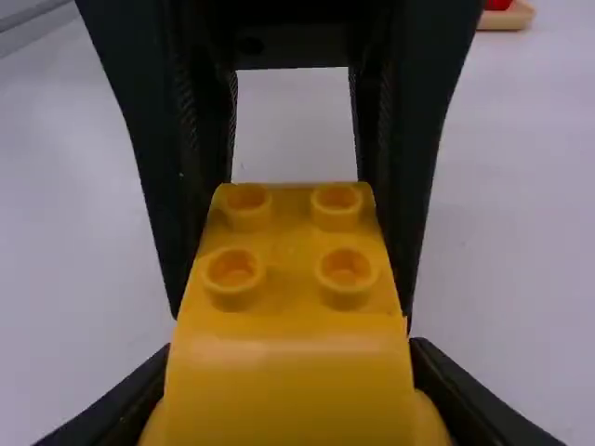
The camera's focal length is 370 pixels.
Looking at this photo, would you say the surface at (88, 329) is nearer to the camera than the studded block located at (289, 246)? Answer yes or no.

No.

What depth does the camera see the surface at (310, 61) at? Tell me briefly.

11 cm or so.

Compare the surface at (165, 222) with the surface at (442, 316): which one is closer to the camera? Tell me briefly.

the surface at (165, 222)

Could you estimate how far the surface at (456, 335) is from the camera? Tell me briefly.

Estimated at 11 cm.

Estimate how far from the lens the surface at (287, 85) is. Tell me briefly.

Looks like 27 cm.

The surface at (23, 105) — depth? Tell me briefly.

Roughly 24 cm.

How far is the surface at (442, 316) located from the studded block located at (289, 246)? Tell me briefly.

Roughly 8 cm.

